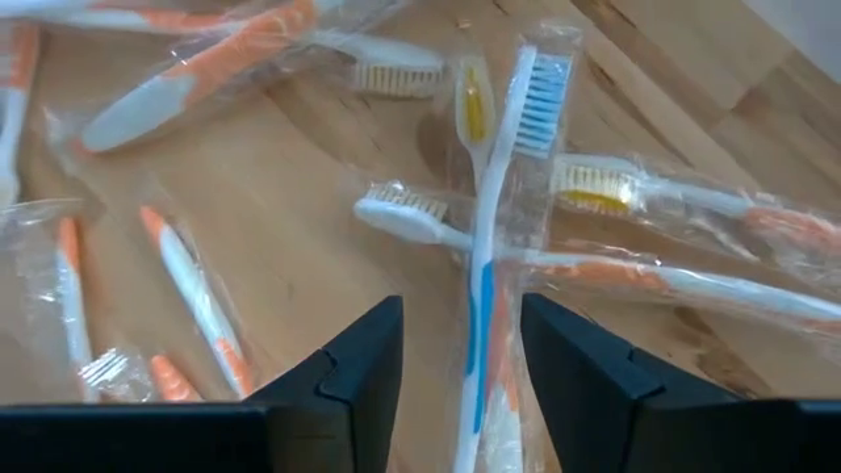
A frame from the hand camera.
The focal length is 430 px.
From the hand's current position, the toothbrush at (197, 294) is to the left.
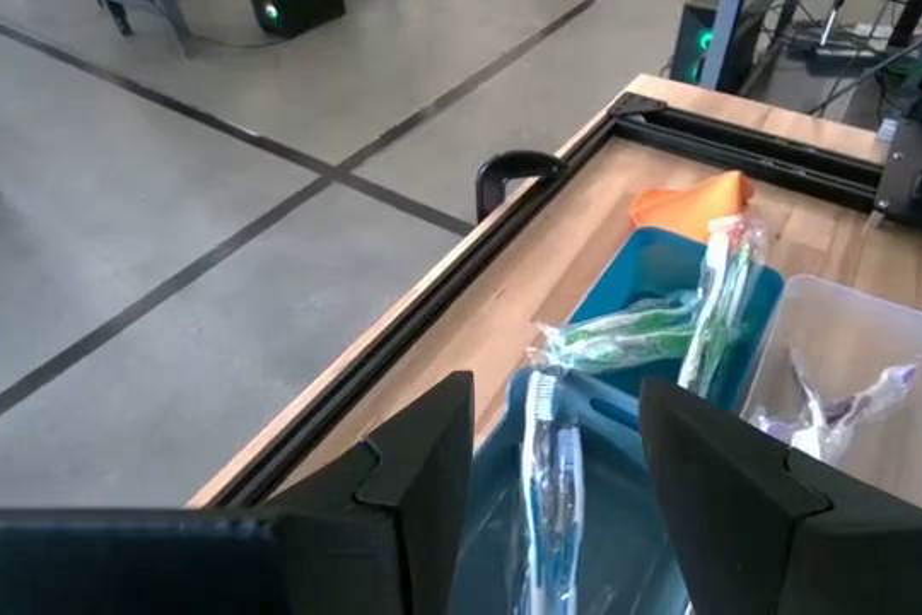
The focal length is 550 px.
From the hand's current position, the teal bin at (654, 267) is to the right.
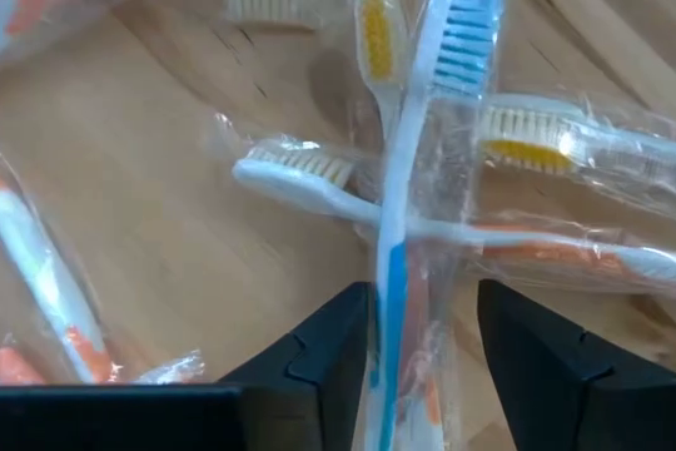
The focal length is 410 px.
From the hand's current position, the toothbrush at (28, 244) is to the left.
